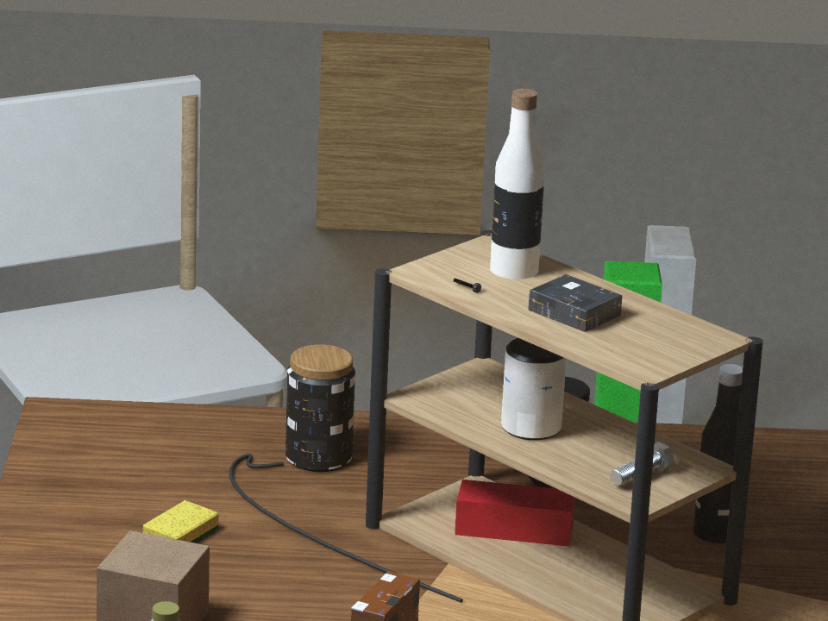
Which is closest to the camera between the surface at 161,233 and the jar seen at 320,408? the jar seen at 320,408
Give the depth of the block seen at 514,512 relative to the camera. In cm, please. 366 cm
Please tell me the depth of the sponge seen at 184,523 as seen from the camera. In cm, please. 366 cm
